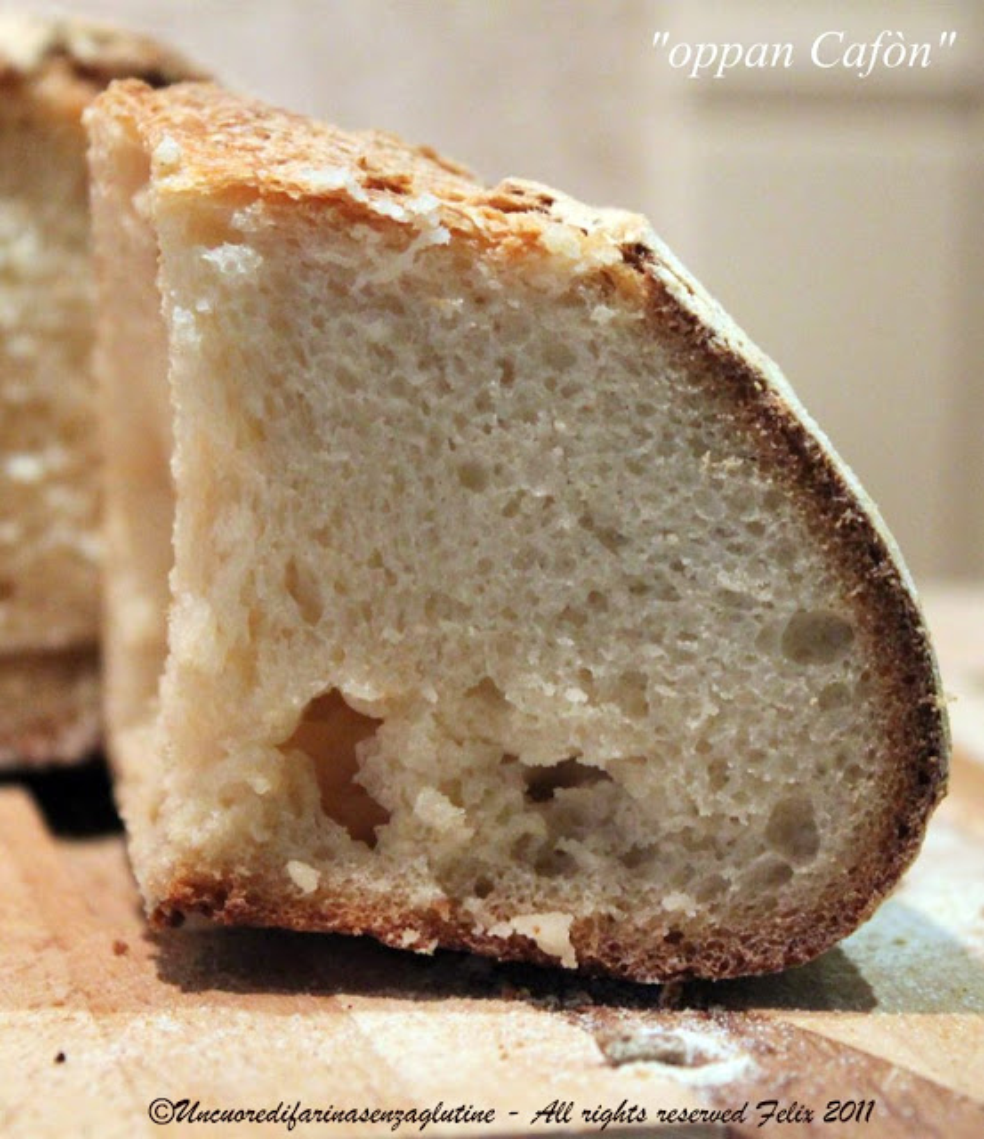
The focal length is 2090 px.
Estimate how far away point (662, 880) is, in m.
0.240
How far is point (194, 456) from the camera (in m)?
0.235
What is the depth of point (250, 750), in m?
0.239
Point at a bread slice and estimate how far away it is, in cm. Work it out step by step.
Pixel: (474, 568)
Endpoints: (89, 113), (830, 938)
Apparent span = √((830 - 89)² + (938 - 113)²) = 1109 px
Actual span ≈ 12.5 cm
Distance = focal length × actual span / apparent span = 2090 × 12.5 / 1109 = 23.6 cm
